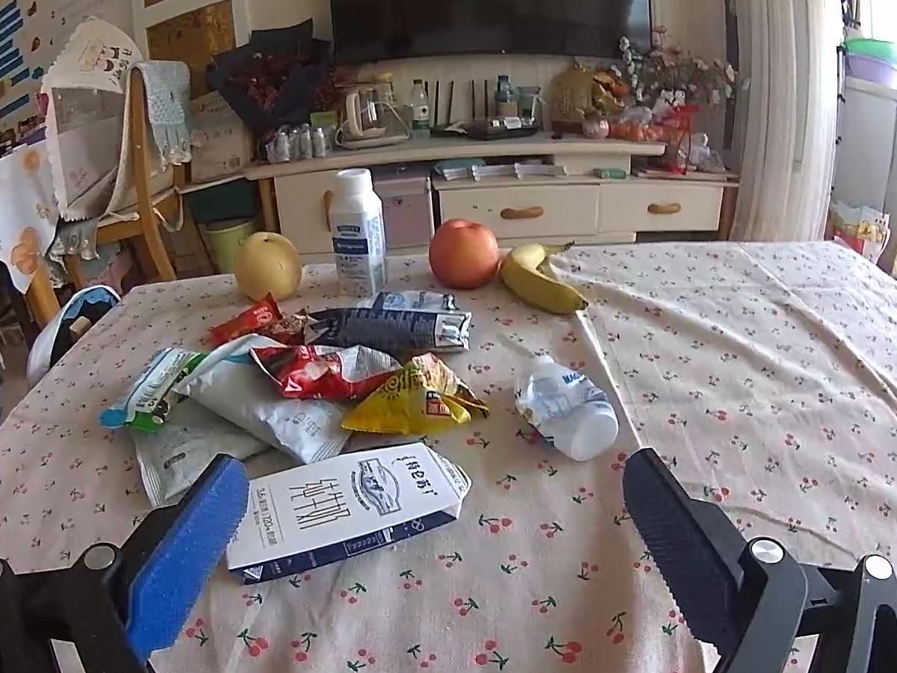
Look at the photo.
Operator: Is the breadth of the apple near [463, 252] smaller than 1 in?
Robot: nope
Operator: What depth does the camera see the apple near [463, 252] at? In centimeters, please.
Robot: about 47.5 cm
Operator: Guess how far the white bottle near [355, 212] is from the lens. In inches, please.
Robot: about 17.9 in
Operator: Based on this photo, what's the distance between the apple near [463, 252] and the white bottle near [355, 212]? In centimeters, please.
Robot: about 11.9 cm
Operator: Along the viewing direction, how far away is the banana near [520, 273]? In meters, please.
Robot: about 0.461 m
